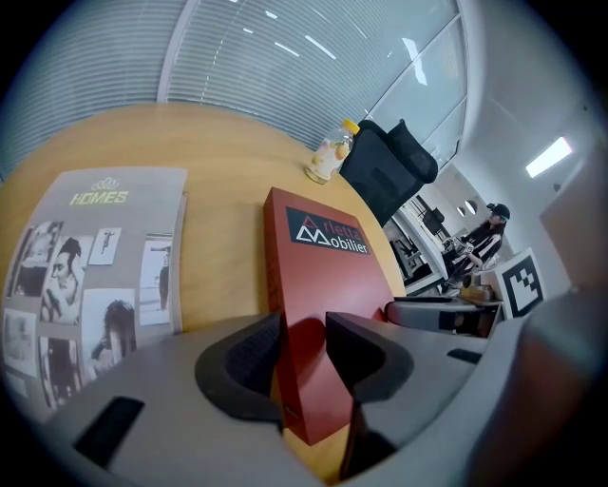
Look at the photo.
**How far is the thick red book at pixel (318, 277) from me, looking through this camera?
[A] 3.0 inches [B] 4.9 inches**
B

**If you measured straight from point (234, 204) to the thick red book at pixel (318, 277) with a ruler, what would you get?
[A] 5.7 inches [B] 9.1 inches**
A

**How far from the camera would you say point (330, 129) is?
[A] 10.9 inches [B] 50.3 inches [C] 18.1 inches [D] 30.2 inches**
D

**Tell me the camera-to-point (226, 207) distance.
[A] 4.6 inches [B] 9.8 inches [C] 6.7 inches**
C

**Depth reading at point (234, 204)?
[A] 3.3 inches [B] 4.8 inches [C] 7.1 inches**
C

